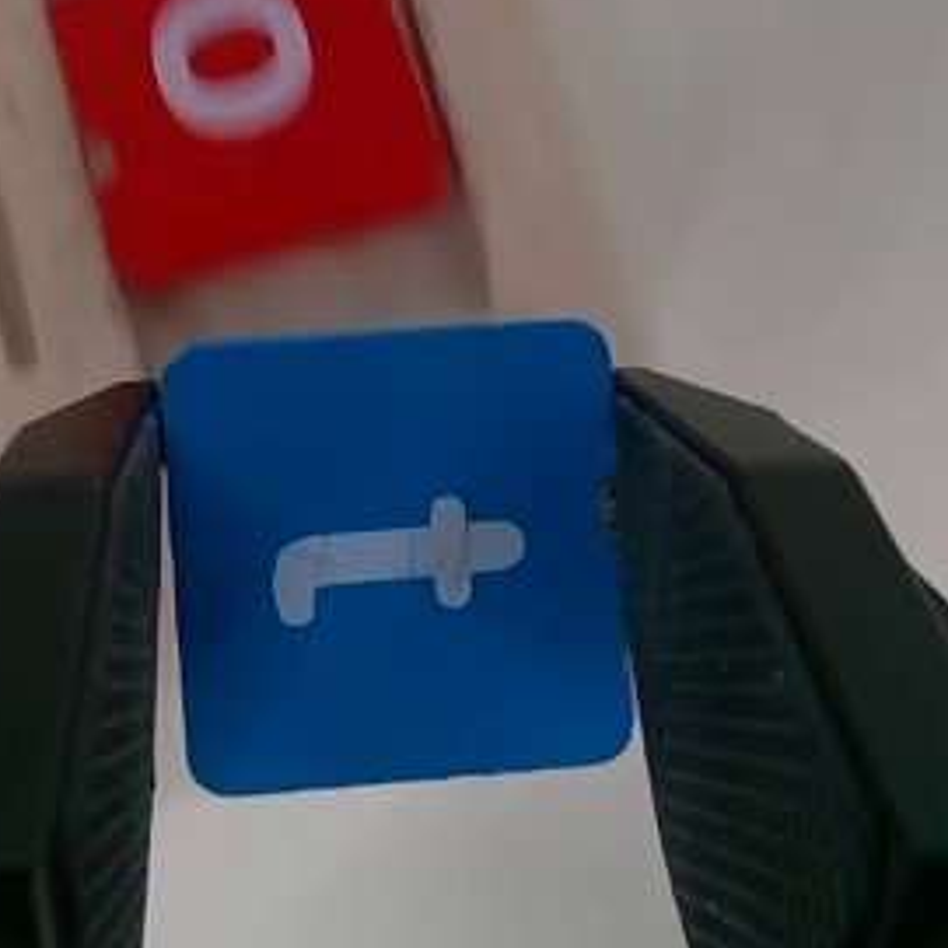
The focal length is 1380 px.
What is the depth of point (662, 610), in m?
0.087
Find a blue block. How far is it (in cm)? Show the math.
Position in the image: (432, 641)
Endpoints: (383, 333), (412, 776)
Apparent span = sqrt((412 - 383)^2 + (776 - 333)^2) = 444 px
Physical span: about 3.3 cm
Depth = focal length * physical span / apparent span = 1380 * 3.3 / 444 = 10.3 cm
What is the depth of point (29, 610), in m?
0.068
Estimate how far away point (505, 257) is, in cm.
13.0
